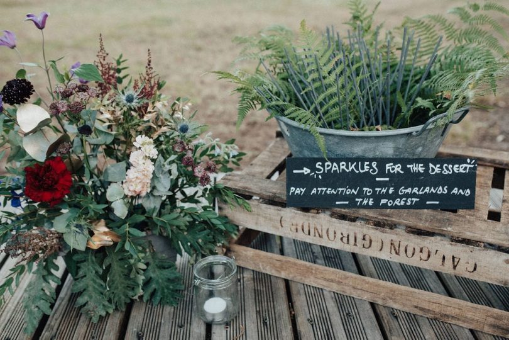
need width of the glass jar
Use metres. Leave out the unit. 0.08
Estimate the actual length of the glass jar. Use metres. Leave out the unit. 0.13
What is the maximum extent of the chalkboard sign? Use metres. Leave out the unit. 0.33
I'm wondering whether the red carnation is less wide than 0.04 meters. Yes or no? No.
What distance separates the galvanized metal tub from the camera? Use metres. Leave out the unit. 1.19
